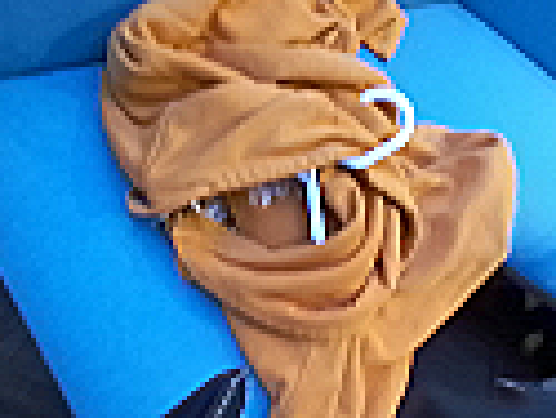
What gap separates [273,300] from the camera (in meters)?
0.371

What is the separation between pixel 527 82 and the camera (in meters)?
0.806

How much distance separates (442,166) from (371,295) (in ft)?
0.709

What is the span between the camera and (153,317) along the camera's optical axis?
371mm

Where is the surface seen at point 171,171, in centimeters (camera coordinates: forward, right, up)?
(36.7, -9.7, 3.4)

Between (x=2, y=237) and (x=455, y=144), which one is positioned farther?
(x=455, y=144)

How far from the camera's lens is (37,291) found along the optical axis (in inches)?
13.92

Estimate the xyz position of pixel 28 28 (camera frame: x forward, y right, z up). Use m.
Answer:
(0.398, -0.241, 0.174)

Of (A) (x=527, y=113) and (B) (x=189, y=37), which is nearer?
(B) (x=189, y=37)

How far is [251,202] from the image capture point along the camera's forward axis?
0.392 meters

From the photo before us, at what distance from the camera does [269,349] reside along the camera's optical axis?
0.372 meters

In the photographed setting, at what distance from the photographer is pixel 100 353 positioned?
34.6cm

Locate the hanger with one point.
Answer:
[406, 126]

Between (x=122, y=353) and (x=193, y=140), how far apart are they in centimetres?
20.2

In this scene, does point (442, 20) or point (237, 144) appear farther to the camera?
point (442, 20)

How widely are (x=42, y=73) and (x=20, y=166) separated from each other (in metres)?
0.117

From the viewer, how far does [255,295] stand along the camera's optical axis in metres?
0.372

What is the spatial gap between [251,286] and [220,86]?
0.192 m
